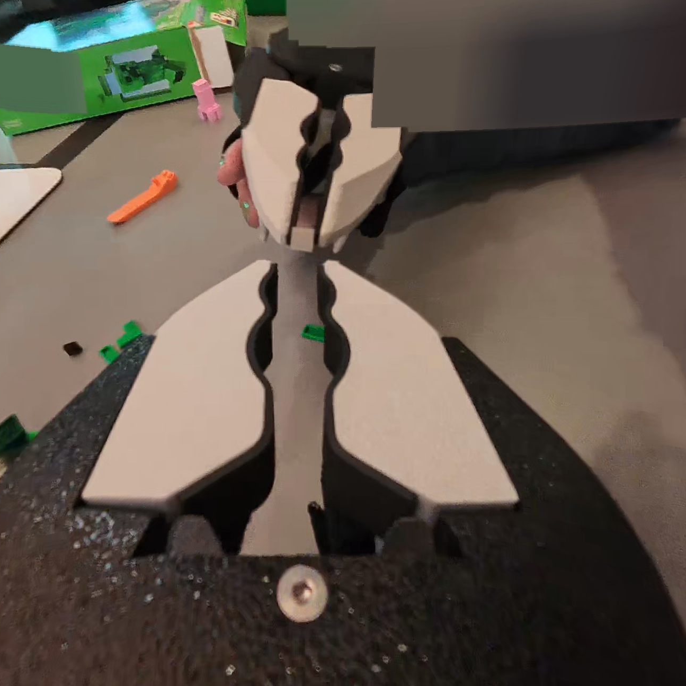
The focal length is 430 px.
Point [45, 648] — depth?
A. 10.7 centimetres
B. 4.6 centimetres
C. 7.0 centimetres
B

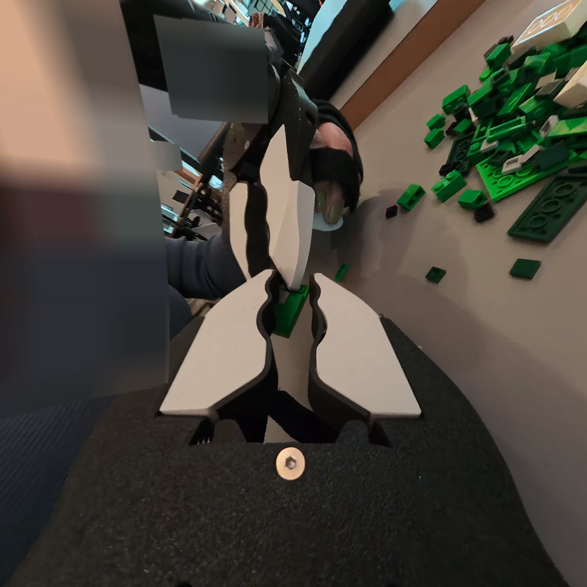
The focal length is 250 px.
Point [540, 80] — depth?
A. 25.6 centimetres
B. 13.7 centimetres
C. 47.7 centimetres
B

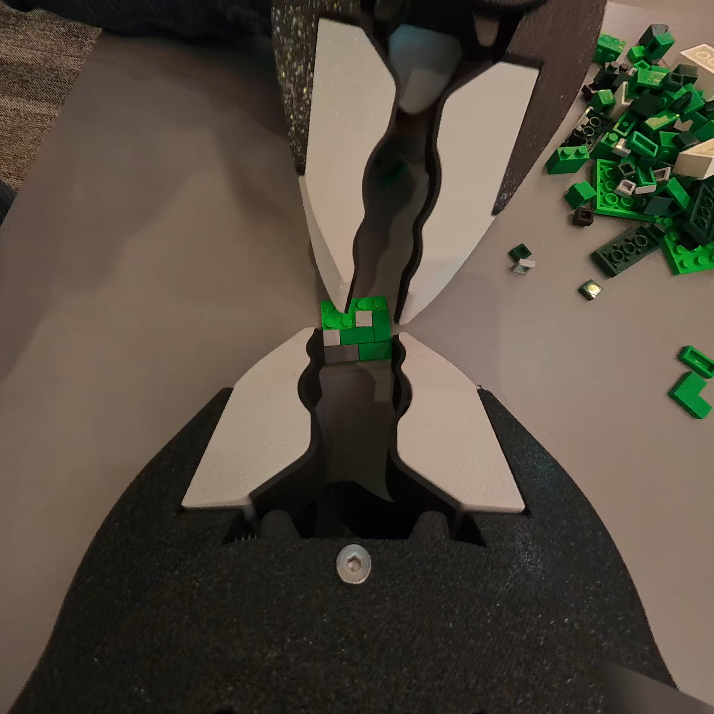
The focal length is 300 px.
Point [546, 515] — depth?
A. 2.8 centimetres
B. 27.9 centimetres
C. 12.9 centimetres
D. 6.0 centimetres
D

